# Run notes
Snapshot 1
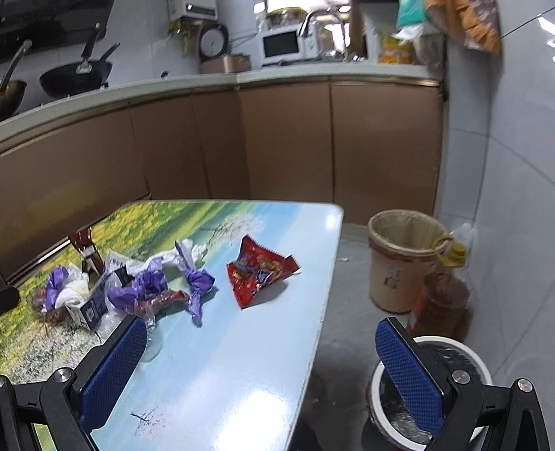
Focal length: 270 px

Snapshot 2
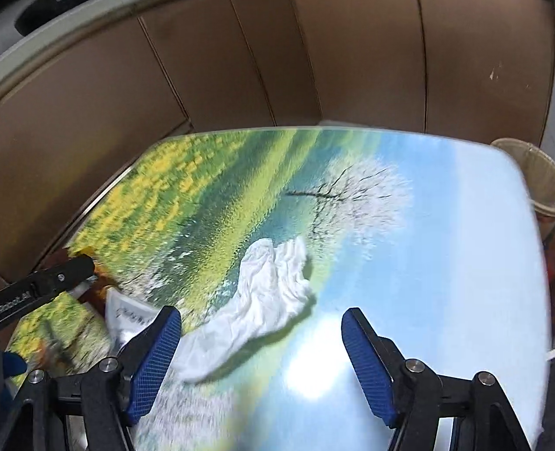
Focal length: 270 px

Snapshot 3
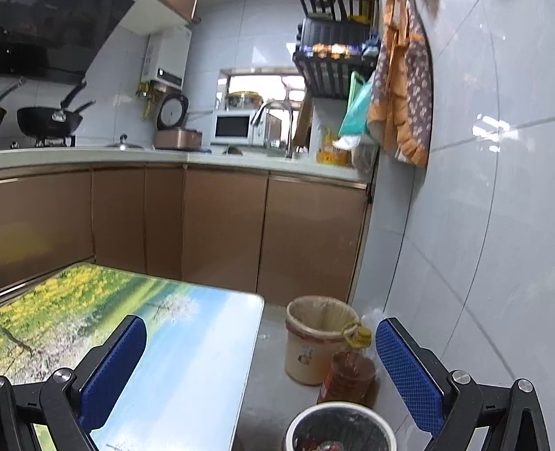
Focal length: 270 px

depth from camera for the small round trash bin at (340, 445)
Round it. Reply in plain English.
From the viewpoint of this photo, the small round trash bin at (340, 445) is 48 centimetres away.
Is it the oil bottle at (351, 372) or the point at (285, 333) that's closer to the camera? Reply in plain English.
Out of the oil bottle at (351, 372) and the point at (285, 333), closest to the camera is the oil bottle at (351, 372).
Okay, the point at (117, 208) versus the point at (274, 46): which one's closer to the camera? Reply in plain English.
Checking the point at (117, 208) against the point at (274, 46), the one with less depth is the point at (117, 208).
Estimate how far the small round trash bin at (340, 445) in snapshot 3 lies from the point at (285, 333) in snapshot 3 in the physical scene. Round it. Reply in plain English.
The estimated distance from the small round trash bin at (340, 445) in snapshot 3 to the point at (285, 333) in snapshot 3 is 78 centimetres.
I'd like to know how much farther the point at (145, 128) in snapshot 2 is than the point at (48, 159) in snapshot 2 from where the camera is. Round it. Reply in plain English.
Along the depth axis, the point at (145, 128) in snapshot 2 lies beyond the point at (48, 159) in snapshot 2 by 16 centimetres.
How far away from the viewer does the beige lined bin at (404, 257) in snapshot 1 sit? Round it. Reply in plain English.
The camera sees the beige lined bin at (404, 257) in snapshot 1 at a depth of 71 centimetres.
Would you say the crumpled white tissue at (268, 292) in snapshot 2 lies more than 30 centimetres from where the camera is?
No
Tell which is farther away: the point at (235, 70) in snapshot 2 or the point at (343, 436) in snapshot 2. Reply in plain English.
Comparing the point at (343, 436) in snapshot 2 and the point at (235, 70) in snapshot 2, the more distant object is the point at (235, 70) in snapshot 2.
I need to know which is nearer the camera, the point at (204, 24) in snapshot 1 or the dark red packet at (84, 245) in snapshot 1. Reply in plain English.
Between the dark red packet at (84, 245) in snapshot 1 and the point at (204, 24) in snapshot 1, the nearer to the camera turns out to be the dark red packet at (84, 245) in snapshot 1.
